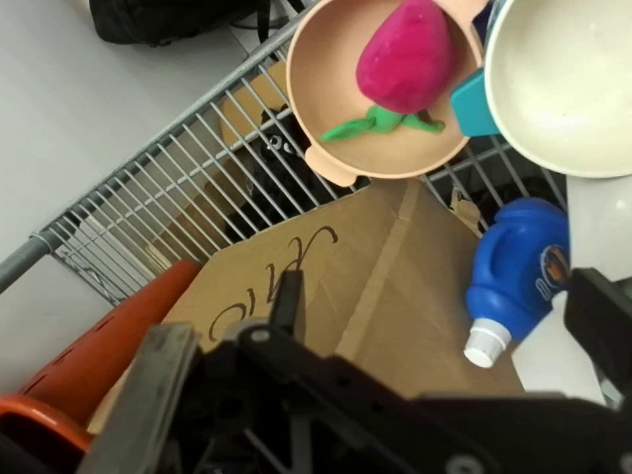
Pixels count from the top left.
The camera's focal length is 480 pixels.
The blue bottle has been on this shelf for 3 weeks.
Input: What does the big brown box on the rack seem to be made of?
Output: It seems to be made of cardboard.
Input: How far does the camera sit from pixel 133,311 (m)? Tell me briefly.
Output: It's roughly 0.487 metres from the lens.
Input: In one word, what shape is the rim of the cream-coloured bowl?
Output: Round
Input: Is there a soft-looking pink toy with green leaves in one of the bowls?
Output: Yes, there is.
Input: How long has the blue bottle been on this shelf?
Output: 3 weeks
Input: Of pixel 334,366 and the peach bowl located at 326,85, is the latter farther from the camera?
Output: Yes
